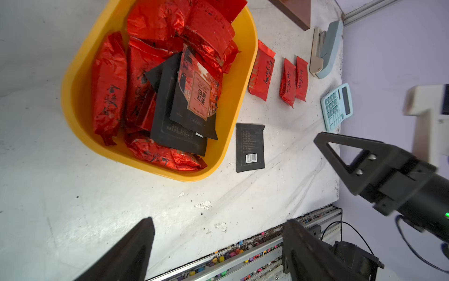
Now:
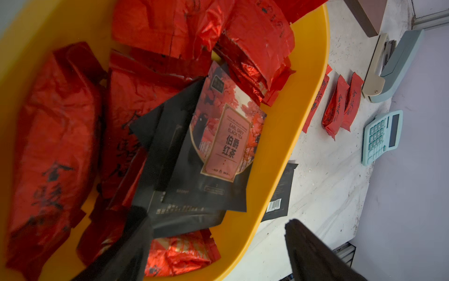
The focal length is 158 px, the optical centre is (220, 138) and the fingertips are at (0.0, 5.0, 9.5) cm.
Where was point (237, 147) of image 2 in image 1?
[205, 98]
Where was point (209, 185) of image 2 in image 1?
[193, 118]
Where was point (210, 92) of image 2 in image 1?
[185, 61]
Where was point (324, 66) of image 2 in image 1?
[256, 44]
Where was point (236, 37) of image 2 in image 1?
[195, 29]
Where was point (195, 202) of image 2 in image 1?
[187, 125]
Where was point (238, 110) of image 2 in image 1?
[201, 76]
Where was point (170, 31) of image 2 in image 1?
[157, 27]
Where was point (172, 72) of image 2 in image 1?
[161, 47]
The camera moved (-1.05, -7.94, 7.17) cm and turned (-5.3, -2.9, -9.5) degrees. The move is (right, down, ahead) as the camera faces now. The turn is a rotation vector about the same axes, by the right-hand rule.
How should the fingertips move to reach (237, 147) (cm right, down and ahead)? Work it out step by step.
In image 1: (205, 98)
Lens distortion: small, but non-square pixels can throw off triangulation
Depth ≈ 13.0 cm
Right of the camera = (x − centre x) × depth ÷ focal length = (237 − 220) × 13.0 ÷ 158 = 1.4 cm
Down from the camera = (y − centre y) × depth ÷ focal length = (147 − 138) × 13.0 ÷ 158 = 0.7 cm
Offset = (right, down, depth) − fingertips = (1.4, 0.7, 13.0) − (0.0, 5.0, 9.5) = (1.4, -4.3, 3.5) cm
Between the fingers? no
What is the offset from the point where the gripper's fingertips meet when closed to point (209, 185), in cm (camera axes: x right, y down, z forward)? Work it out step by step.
In image 1: (193, 118)
Lens distortion: small
With the camera's turn undone = (193, 118) rotated by (5.3, 2.9, 9.5) degrees = (206, 100)
Shift in y = 100 − 185 = -85 px
Pixels from centre = 100 − 138 = -38 px
Depth = (focal length × move down − pixels from centre × move ahead) ÷ shift = (158 × (-7.94) − (-38) × 7.17) ÷ (-85) = (-1254.52 − (-272.46)) ÷ (-85) = -982.06 ÷ (-85) = 11.6 cm
Right of the camera ≈ -0.8 cm
Down from the camera ≈ 3.2 cm
Offset = (right, down, depth) − fingertips = (-0.8, 3.2, 11.6) − (0.0, 5.0, 9.5) = (-0.8, -1.8, 2.1) cm
Between the fingers? no
